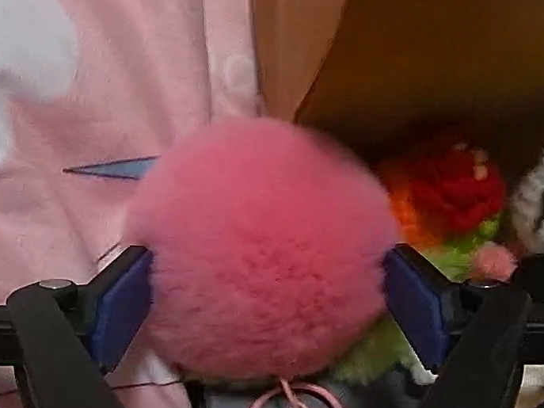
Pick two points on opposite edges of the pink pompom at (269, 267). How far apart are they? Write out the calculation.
True span ≈ 7.3 cm
Edge pixels: (233, 120), (296, 376)
Span in the image = √((296 − 233)² + (376 − 120)²) = 264 px
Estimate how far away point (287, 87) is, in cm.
18.9
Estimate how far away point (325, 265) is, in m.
0.14
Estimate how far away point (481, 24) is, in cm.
14.5
